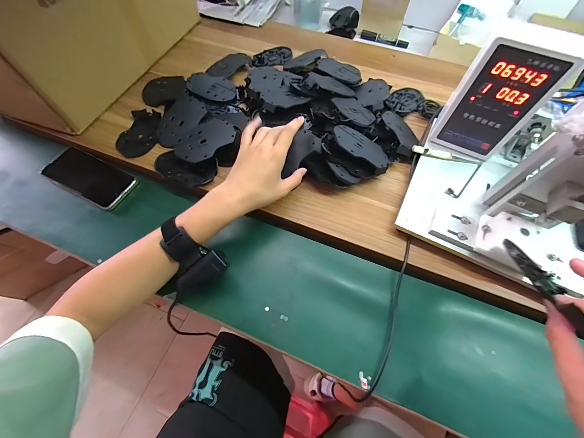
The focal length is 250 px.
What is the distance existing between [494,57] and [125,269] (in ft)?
1.85

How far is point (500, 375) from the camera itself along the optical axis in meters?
0.33

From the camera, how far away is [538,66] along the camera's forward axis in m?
0.33

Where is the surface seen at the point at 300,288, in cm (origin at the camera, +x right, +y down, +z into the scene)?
(1.3, 10.7, 38.5)

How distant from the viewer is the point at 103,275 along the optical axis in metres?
0.32

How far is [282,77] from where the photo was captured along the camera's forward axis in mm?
549

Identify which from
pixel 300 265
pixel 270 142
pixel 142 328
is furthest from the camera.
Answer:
pixel 142 328

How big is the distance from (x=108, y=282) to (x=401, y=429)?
1.749ft

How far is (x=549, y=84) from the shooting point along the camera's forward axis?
33.3 cm

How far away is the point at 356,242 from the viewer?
397mm

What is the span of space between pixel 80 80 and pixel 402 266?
2.363ft

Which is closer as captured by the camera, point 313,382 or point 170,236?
point 170,236

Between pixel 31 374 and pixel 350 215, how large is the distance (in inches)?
16.50

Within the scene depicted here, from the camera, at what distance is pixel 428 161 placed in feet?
1.46

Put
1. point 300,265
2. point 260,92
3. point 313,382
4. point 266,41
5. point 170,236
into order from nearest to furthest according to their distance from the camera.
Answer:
point 170,236, point 300,265, point 260,92, point 266,41, point 313,382

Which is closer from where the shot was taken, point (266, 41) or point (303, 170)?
point (303, 170)

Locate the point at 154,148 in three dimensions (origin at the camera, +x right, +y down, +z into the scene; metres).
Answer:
(-0.264, -0.136, 0.482)

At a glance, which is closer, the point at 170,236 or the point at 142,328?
the point at 170,236

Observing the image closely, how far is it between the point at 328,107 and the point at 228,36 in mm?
446

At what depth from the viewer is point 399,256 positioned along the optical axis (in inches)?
15.11

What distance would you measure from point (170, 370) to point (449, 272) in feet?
3.52

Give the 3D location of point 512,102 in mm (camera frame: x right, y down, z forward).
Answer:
(323, -171, 367)

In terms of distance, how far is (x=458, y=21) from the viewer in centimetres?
67.7
